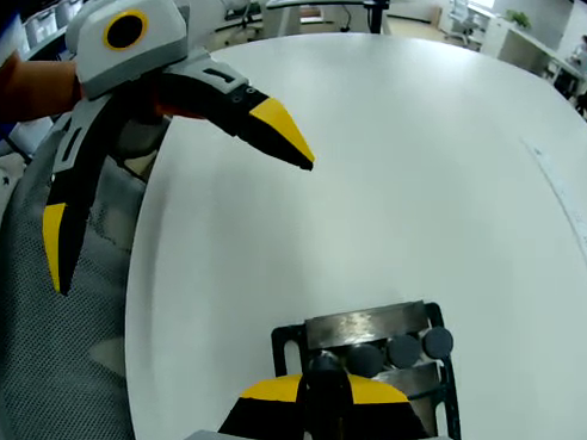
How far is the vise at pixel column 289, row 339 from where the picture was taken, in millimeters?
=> 178 mm
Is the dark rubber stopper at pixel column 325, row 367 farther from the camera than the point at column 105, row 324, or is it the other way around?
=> the point at column 105, row 324
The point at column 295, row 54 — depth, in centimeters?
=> 45.4 cm
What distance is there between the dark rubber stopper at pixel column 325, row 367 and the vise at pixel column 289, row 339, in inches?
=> 2.8 in
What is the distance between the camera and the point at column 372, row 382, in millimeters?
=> 87 mm
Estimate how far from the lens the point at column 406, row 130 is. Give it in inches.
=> 11.6 in
